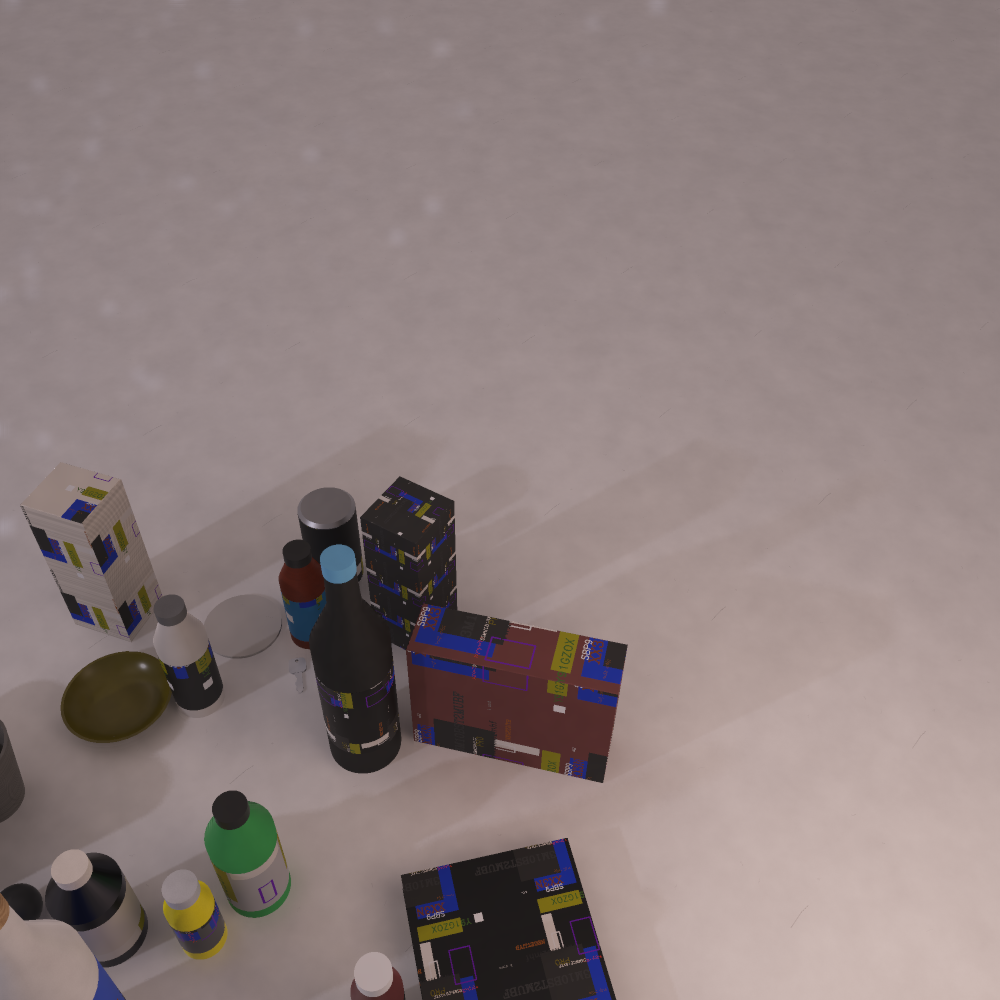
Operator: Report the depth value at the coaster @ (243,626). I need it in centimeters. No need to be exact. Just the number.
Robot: 120
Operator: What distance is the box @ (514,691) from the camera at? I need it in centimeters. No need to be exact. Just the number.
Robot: 99
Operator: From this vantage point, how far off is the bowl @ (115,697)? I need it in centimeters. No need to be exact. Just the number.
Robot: 113
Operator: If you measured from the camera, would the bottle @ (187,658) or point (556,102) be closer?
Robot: bottle @ (187,658)
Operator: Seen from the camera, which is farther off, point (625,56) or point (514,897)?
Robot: point (625,56)
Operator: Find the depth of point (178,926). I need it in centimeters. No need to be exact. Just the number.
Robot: 89
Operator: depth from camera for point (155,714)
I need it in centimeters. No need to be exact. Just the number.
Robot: 111
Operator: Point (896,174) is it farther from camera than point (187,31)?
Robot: no
